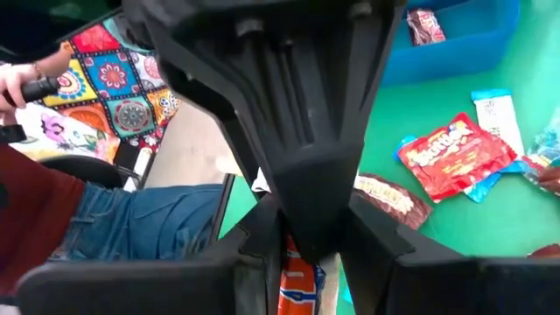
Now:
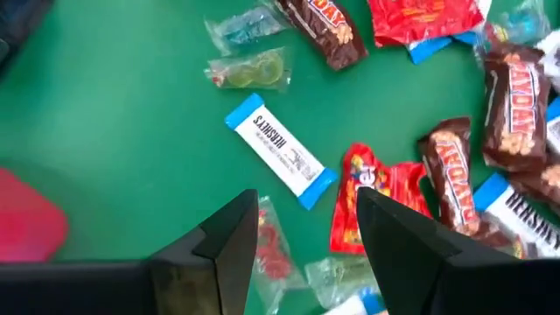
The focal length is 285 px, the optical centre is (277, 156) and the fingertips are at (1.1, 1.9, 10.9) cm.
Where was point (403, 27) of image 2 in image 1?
[450, 182]
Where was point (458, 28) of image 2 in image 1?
[499, 165]
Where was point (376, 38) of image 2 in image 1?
[432, 197]
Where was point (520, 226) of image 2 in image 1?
out of view
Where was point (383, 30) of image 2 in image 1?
[434, 190]
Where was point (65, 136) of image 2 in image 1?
out of view
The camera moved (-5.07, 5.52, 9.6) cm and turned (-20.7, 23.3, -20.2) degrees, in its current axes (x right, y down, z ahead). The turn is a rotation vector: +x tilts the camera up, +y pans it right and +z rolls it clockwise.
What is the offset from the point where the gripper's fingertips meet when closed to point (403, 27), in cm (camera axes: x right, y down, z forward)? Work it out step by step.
Same point in image 1: (450, 182)
Lens distortion: small
Without the rotation = (450, 182) rotated by (20.7, -23.3, 20.2) degrees = (319, 114)
Disparity in y = 114 - 27 = 87 px
Pixels from centre = 114 - 156 = -42 px
Depth = (focal length × move down - pixels from centre × move ahead) / disparity = (285 × 5.52 - (-42) × 9.6) / 87 = (1573.2 - (-403.2)) / 87 = 1976.4 / 87 = 22.7 cm
Right of the camera ≈ 10.1 cm
Down from the camera ≈ -10.4 cm
Offset = (right, down, depth) - fingertips = (10.1, -10.4, 22.7) - (1.1, 1.9, 10.9) = (9.0, -12.3, 11.8) cm
If I closed now, would that point be between the fingertips? no
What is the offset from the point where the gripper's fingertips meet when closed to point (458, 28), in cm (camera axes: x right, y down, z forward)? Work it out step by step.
Same point in image 1: (499, 165)
Lens distortion: small
Without the rotation = (499, 165) rotated by (20.7, -23.3, 20.2) degrees = (357, 114)
Disparity in x = 357 - 458 = -101 px
Pixels from centre = 357 - 277 = 80 px
Depth = (focal length × move right - pixels from centre × move ahead) / disparity = (285 × (-5.07) - 80 × 9.6) / (-101) = (-1444.95 - 768) / (-101) = -2212.95 / (-101) = 21.9 cm
Right of the camera ≈ 14.1 cm
Down from the camera ≈ -10.0 cm
Offset = (right, down, depth) - fingertips = (14.1, -10.0, 21.9) - (1.1, 1.9, 10.9) = (13.0, -11.9, 11.0) cm
If I closed now, would that point be between the fingertips? no
